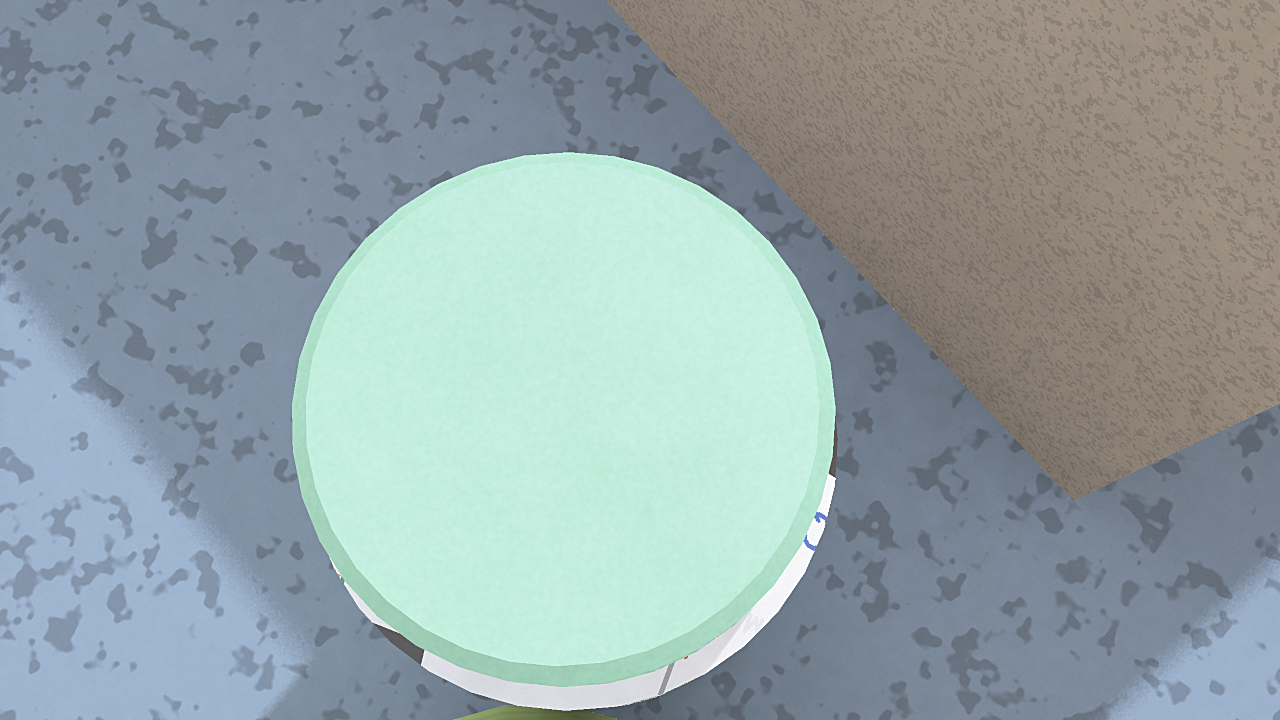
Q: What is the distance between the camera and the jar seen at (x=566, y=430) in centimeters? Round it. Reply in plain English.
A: Close to 15 cm.
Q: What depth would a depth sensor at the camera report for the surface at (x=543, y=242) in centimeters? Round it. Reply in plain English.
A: It's about 16 cm away.
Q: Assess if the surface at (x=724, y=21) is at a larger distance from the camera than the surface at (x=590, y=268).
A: Yes.
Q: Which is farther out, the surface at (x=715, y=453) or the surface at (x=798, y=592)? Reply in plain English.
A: The surface at (x=798, y=592) is deeper.
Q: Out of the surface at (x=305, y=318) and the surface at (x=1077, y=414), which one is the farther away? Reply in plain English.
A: The surface at (x=305, y=318), I'd say.
